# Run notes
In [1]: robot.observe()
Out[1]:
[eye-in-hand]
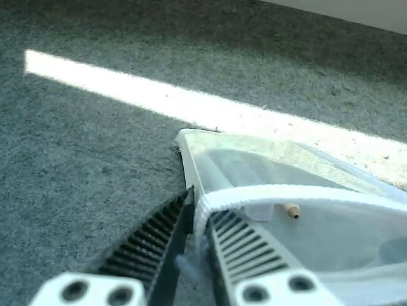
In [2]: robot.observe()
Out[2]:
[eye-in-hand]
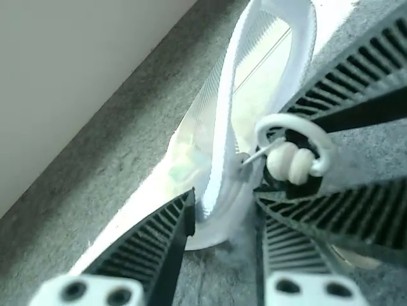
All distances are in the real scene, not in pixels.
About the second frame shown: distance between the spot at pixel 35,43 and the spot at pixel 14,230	257 mm
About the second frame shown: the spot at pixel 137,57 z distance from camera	480 mm
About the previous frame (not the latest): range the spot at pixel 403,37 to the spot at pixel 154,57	351 mm
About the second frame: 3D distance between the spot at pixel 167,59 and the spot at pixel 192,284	347 mm
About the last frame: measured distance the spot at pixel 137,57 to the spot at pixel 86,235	293 mm
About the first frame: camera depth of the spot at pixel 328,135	328 mm
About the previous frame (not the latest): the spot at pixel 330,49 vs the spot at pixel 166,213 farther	the spot at pixel 330,49
